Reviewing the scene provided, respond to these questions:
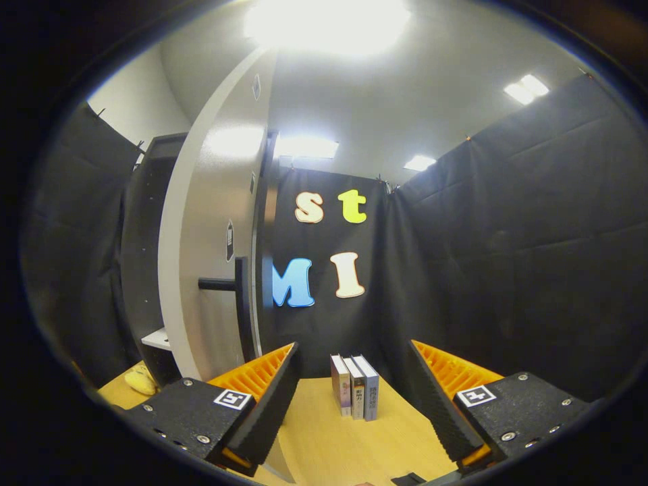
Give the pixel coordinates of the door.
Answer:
[210,222]

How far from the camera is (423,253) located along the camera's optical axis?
100.1 cm

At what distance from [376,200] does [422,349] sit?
1402 mm

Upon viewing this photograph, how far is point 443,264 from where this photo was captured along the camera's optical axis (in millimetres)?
846

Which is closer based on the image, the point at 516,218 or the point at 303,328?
the point at 516,218

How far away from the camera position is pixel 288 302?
104.4 cm

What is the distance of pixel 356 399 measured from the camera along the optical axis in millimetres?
451

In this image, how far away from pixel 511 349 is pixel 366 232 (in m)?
1.061

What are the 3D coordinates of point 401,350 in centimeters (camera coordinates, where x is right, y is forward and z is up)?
(37.4, 91.2, -62.1)

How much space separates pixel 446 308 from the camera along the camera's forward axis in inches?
30.37

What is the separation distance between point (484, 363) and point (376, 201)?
1.257m

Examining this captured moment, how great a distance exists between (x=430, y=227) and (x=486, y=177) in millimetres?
411

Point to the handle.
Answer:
(243,298)

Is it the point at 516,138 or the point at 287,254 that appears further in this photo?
the point at 287,254

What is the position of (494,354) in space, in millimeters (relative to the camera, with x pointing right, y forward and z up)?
(572, 470, -444)

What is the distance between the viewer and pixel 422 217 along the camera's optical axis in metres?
1.048

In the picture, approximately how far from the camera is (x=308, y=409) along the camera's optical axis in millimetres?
526

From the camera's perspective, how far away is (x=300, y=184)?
1.353 m
